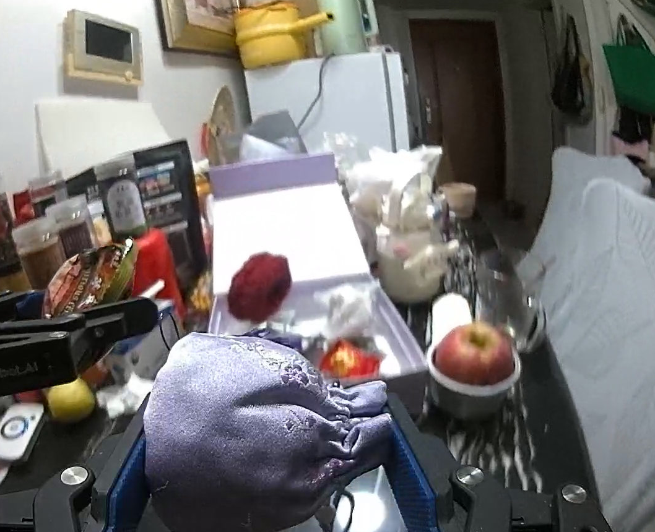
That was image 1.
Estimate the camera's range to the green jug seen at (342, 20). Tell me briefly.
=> About 103.8 cm.
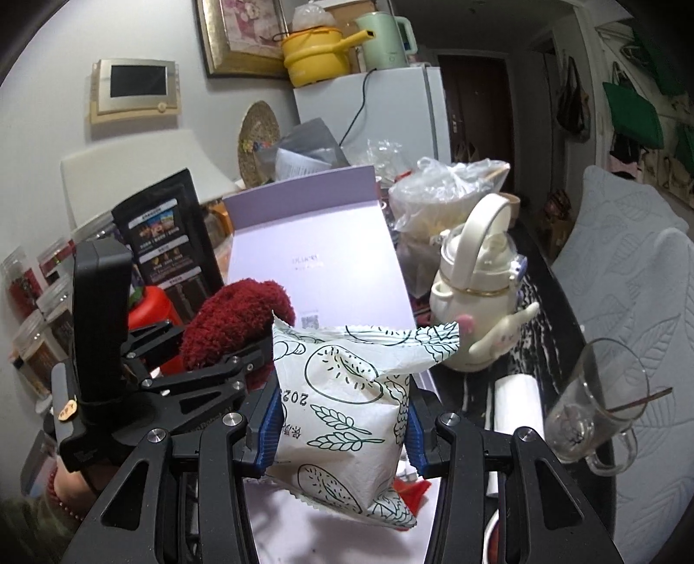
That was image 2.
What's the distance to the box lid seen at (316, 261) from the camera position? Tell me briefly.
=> Approximately 33.0 cm.
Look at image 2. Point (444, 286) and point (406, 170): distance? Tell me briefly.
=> Around 47.8 cm, point to point.
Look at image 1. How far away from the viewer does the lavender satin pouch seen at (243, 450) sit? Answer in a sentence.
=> I'd say 8.2 cm.
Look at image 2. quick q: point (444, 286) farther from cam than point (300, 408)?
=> yes
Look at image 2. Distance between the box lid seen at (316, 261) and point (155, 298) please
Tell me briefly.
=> Roughly 20.9 cm in a straight line.
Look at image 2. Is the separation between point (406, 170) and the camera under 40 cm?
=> no
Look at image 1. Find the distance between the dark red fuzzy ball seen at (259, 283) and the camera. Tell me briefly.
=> Around 44.2 cm.
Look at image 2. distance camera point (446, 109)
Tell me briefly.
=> Approximately 65.0 cm.
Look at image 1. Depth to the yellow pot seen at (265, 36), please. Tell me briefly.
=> About 103.1 cm from the camera.
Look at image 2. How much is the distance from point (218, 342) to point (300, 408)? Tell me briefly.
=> Roughly 10.7 cm in a straight line.
